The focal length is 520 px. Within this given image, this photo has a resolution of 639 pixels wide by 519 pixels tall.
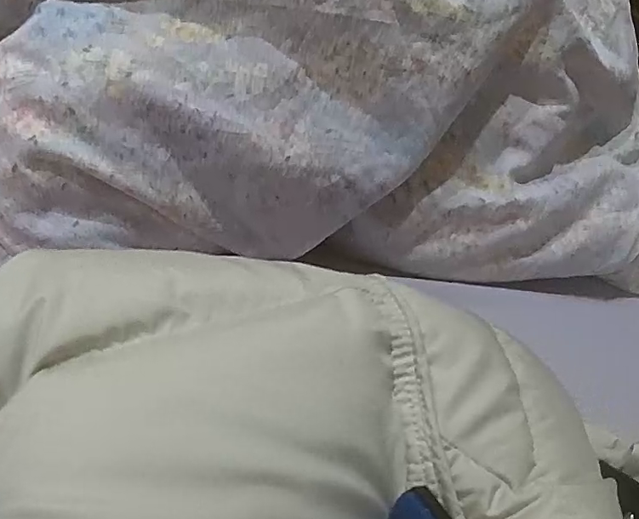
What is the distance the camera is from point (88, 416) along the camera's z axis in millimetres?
95

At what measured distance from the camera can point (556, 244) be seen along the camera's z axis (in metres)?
0.384

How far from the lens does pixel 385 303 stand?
0.451 feet

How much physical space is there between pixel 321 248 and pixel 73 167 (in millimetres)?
177

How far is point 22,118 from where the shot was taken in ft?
0.767

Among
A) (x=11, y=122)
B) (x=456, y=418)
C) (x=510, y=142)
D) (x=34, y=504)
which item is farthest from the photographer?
(x=510, y=142)

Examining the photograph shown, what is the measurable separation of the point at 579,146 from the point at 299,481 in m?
0.400

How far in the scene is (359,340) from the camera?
125 mm

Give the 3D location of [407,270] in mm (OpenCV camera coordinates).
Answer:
(63, 6, 366)

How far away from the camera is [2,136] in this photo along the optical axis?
23.4 centimetres

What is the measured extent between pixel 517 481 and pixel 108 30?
275 millimetres

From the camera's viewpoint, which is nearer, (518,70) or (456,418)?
(456,418)

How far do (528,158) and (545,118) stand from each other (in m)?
0.036

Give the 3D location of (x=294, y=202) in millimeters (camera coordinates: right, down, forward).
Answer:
(-13, -33, 299)

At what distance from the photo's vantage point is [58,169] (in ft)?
0.790

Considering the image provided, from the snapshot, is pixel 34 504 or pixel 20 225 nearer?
pixel 34 504

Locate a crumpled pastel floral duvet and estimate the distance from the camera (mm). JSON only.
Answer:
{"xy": [95, 56], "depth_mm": 241}

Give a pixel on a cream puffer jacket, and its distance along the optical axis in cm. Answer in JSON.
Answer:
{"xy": [180, 481], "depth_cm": 9.0}

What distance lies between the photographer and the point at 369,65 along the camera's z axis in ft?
0.947
